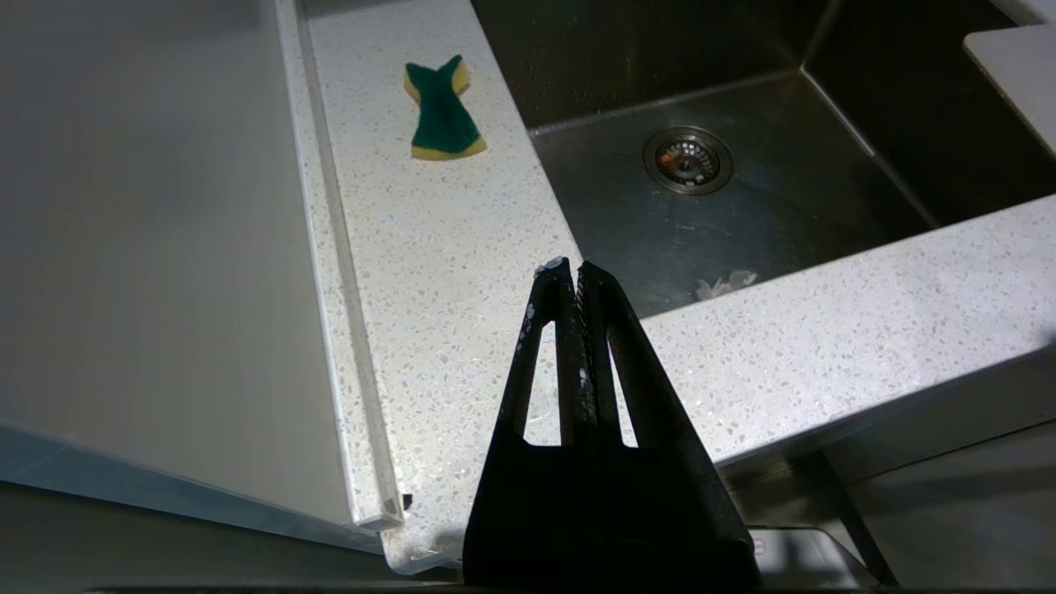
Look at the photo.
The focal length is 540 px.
Input: Please work out how wide the drain is. Reply in plain English.
Output: Something like 0.115 metres.
Input: nearer the camera? the sponge or the drain
Reply in plain English.
Output: The sponge sits closer.
